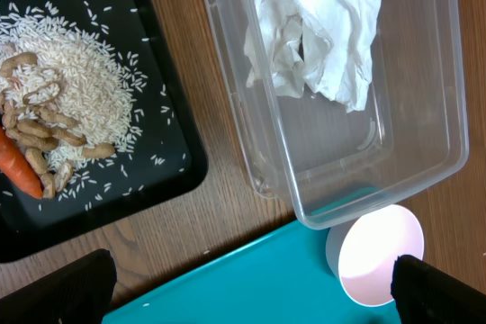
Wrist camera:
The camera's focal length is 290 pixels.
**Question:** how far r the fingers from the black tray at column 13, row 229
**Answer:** The distance from the fingertips to the black tray at column 13, row 229 is 25.8 cm.

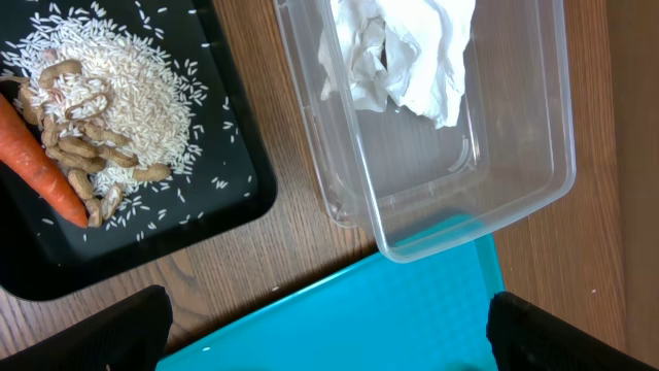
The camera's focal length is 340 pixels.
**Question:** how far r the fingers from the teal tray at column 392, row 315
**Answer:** The distance from the fingertips to the teal tray at column 392, row 315 is 28.7 cm.

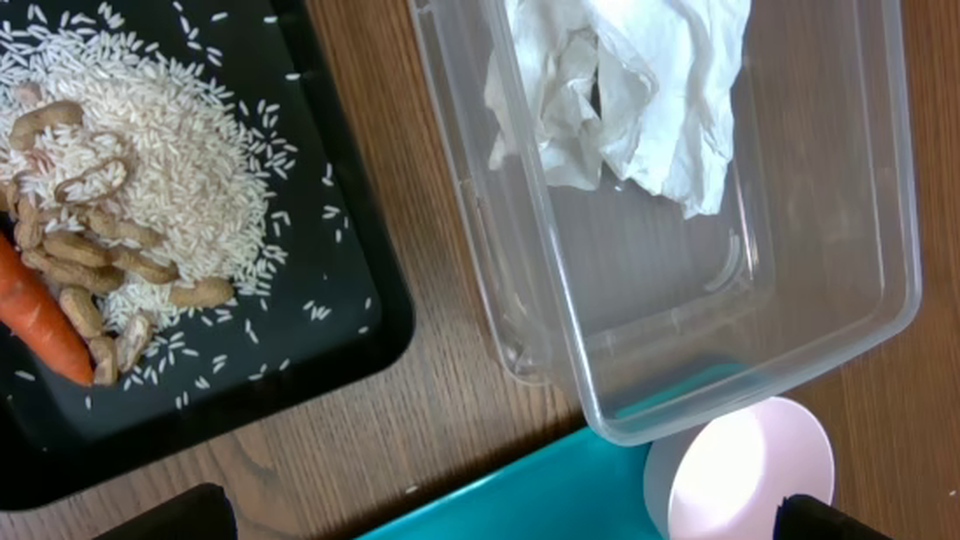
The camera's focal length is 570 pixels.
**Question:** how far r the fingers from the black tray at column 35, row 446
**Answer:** The distance from the fingertips to the black tray at column 35, row 446 is 25.8 cm.

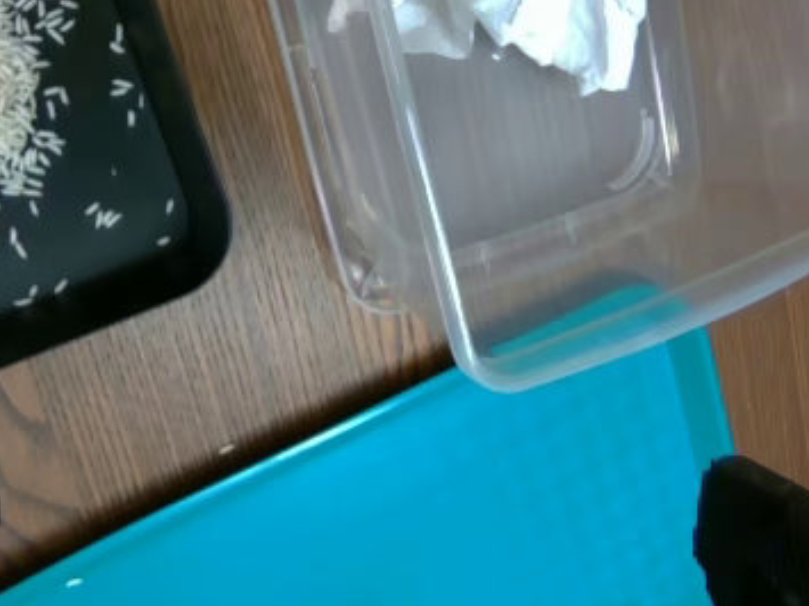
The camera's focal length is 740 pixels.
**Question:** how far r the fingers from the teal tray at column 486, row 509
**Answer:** The distance from the fingertips to the teal tray at column 486, row 509 is 28.7 cm.

